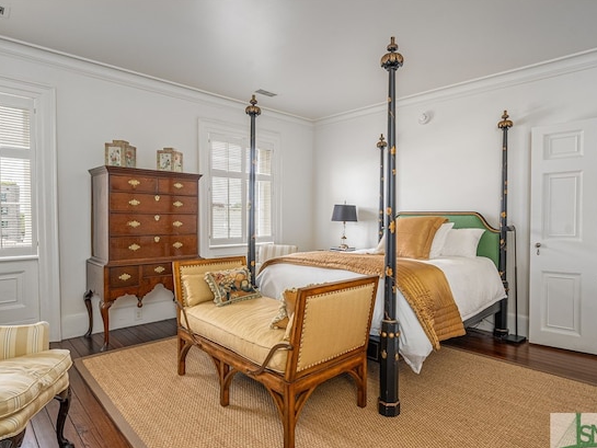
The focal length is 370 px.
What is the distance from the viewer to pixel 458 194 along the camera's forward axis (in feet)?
14.1

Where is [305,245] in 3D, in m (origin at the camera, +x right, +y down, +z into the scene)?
(0.11, 0.36, 6.03)

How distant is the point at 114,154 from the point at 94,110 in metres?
0.63

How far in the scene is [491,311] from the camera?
11.7 ft

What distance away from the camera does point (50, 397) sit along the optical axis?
6.15 ft

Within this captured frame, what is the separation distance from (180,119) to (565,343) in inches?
188

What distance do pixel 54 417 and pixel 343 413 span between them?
181 centimetres

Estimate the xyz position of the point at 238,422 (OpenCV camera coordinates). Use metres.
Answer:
(-0.36, 1.18, 2.23)

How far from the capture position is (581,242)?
3.31 metres

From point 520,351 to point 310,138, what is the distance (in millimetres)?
4173

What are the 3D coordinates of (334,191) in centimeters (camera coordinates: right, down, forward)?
(57, -51, 577)

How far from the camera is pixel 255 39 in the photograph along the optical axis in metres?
3.25

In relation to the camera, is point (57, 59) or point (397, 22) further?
point (57, 59)

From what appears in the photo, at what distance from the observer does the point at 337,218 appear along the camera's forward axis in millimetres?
5120

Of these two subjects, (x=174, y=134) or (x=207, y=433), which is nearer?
(x=207, y=433)

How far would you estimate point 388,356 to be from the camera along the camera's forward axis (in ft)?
7.32

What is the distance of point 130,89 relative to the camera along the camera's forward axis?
4206 millimetres

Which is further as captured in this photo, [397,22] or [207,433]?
[397,22]

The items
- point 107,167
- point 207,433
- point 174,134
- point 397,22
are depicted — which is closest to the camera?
point 207,433

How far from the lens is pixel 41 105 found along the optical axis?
3.67m

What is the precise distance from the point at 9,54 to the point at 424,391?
4.54 metres

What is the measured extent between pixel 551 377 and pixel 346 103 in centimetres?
386

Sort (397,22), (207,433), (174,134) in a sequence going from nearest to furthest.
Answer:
(207,433) → (397,22) → (174,134)
